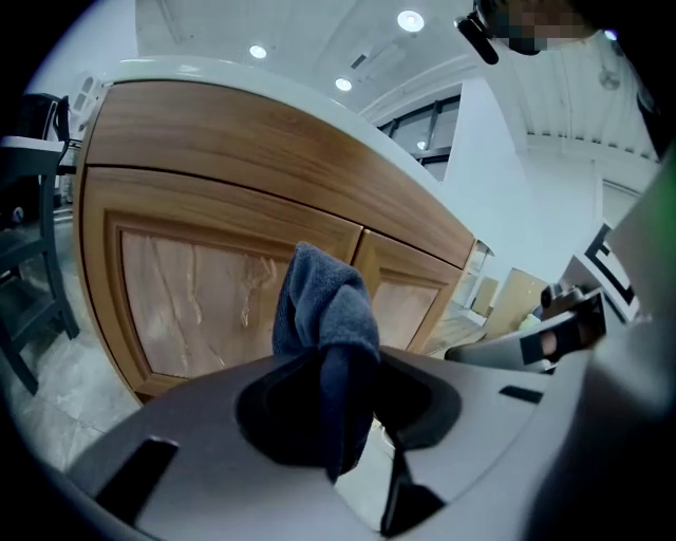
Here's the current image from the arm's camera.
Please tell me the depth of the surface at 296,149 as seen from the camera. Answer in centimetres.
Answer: 10.3 cm, roughly.
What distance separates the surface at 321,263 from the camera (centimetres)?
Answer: Its depth is about 9.3 cm.
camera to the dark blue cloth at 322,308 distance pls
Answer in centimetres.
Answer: It's roughly 8.0 cm from the lens.
